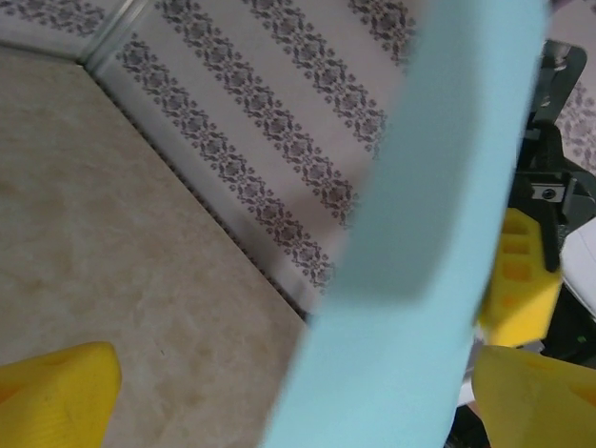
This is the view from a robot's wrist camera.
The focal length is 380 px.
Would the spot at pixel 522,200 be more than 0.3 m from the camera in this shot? no
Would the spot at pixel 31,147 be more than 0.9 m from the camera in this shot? no
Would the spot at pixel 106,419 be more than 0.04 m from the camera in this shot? yes
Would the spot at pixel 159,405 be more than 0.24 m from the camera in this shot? yes
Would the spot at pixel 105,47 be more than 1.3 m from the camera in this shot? no
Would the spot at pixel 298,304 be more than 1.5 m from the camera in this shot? no
